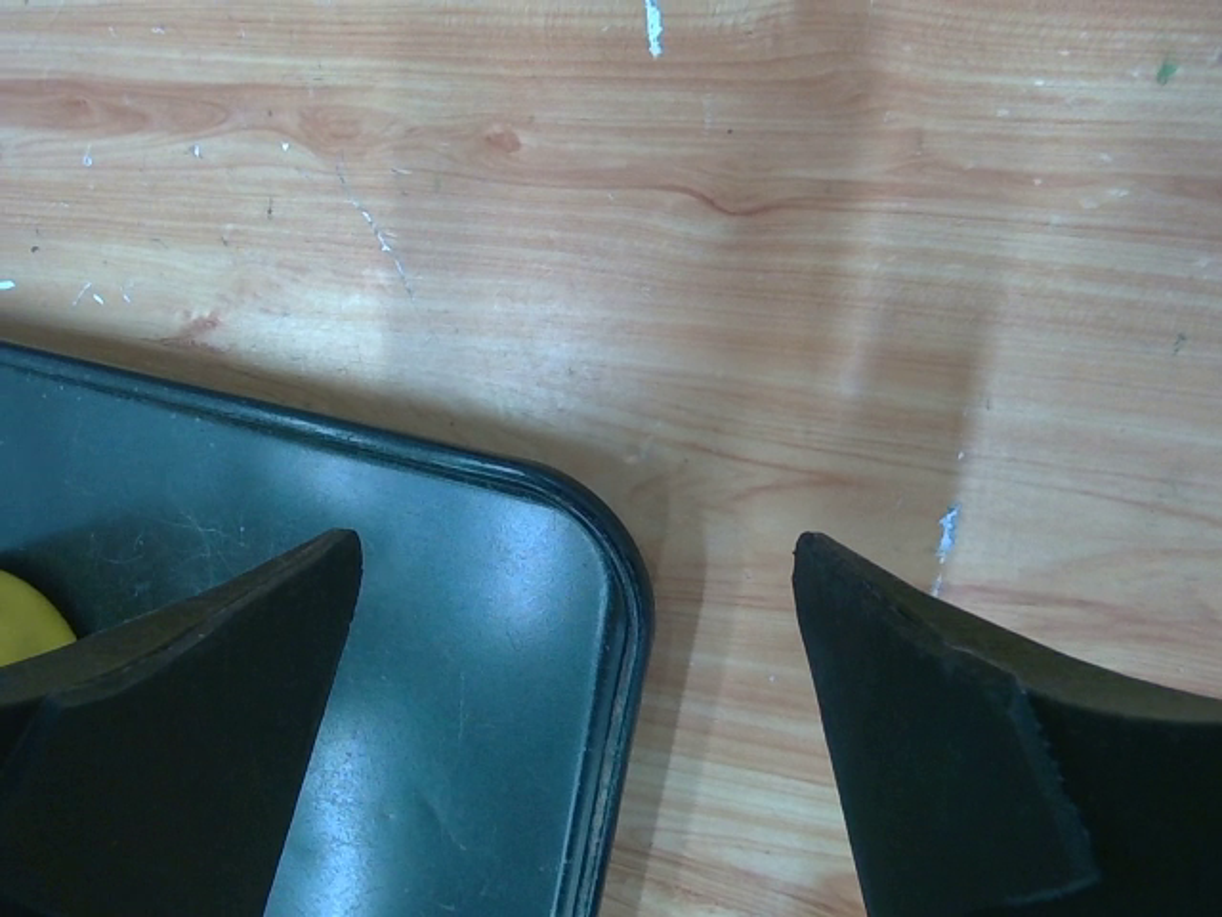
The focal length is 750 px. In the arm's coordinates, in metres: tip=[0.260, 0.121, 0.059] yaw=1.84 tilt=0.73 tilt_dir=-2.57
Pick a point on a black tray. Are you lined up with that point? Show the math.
Black tray: at (461, 793)
Going straight down, the gripper lands at: (603, 522)
Offset right in the image ≈ -0.050 m
Offset up in the image ≈ -0.095 m
Image right, in the arm's axes = (cos(yaw), sin(yaw)) = (cos(1.84), sin(1.84)) = (-0.266, 0.964)
Image up, in the arm's axes = (-sin(yaw), cos(yaw)) = (-0.964, -0.266)
Move = offset right * image right + offset up * image up = -0.050 * (-0.266, 0.964) + (-0.095) * (-0.964, -0.266) = (0.105, -0.023) m
Goal = tip + move = (0.260, 0.121) + (0.105, -0.023) = (0.365, 0.098) m
Distance to move = sqrt(0.105^2 + (-0.023)^2) = 0.107 m
Lined up (within 0.02 m)? 0.107 >= 0.02, so no
